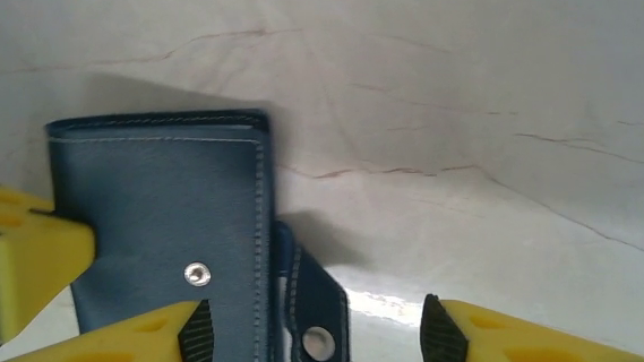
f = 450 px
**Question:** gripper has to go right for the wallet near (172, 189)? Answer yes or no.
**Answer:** No

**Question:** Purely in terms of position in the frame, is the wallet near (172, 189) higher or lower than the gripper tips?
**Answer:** Higher

